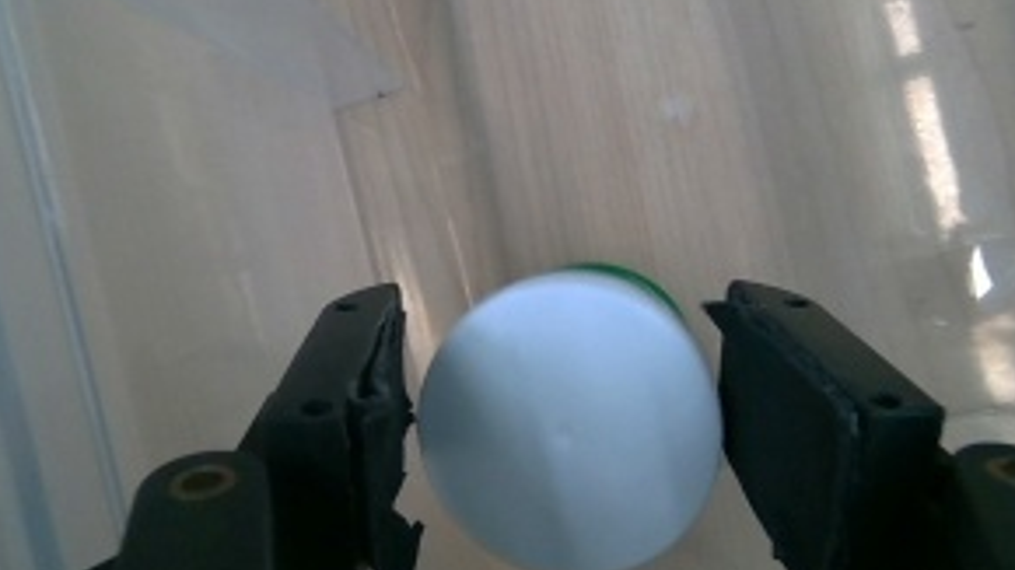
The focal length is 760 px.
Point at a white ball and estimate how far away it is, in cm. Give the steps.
Position in the image: (568, 417)
Opposite edges: (502, 291), (639, 563)
Apparent span = √((639 - 502)² + (563 - 291)²) = 305 px
Real span ≈ 3.3 cm
Distance from the camera = focal length · real span / apparent span = 760 · 3.3 / 305 = 8.2 cm
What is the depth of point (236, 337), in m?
0.166
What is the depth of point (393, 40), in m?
0.158
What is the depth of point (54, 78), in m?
0.169
